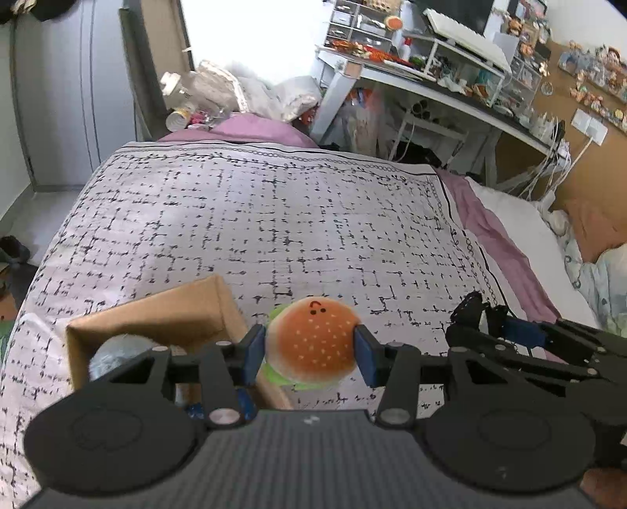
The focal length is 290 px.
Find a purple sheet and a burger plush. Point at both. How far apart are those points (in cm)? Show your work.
Purple sheet: pixel (482, 221), depth ≈ 58.4 cm
Burger plush: pixel (310, 334), depth ≈ 13.8 cm
Difference in the image plane ≈ 41.6 cm
Depth difference = 58.4 - 13.8 = 44.6 cm
Total distance = √(difference in the image plane² + depth difference²) = √(41.6² + 44.6²) = 61.0 cm
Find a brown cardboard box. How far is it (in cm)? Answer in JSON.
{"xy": [194, 313], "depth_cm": 25.6}
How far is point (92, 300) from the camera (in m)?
0.291
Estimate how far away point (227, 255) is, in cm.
39.2
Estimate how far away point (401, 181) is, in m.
0.619
